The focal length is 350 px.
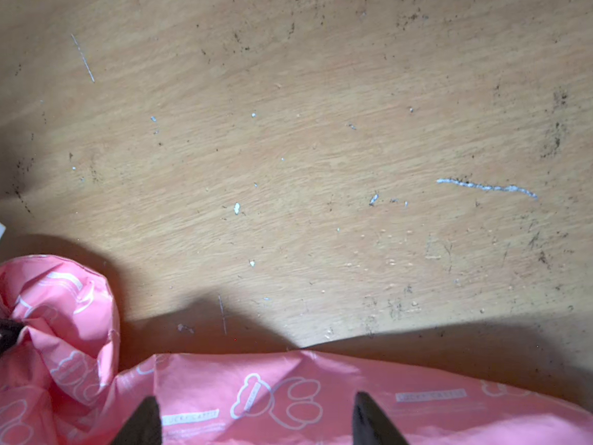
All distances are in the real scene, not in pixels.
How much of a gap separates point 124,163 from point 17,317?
157 mm

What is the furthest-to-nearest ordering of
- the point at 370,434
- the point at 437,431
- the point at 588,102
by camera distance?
the point at 588,102 → the point at 437,431 → the point at 370,434

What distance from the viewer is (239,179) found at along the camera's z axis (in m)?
0.28

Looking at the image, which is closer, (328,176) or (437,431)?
(437,431)

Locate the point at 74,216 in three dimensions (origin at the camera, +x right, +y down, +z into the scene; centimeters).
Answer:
(-21.2, -0.6, 29.8)

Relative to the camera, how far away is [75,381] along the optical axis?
261 millimetres

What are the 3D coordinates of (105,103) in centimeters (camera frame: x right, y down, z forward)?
(-17.6, -10.3, 29.2)

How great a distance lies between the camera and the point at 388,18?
0.27 m

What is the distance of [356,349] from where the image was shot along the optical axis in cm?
28.2

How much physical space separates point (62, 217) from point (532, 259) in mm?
387

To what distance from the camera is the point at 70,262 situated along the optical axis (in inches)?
10.57

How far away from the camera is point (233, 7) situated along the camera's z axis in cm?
28.0

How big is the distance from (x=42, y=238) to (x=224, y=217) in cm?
18.8

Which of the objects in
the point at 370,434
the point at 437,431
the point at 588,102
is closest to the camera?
the point at 370,434

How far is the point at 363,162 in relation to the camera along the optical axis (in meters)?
0.28

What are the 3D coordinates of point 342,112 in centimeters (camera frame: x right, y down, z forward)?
(3.4, -8.0, 27.7)

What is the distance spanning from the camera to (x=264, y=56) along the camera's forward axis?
0.28 metres

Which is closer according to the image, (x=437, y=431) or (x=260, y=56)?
(x=437, y=431)

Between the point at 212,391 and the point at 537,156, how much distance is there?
0.28 m

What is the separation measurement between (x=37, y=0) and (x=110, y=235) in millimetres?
227

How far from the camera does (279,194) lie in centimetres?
28.3

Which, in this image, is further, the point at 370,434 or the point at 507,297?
the point at 507,297

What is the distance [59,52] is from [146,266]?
0.684 ft
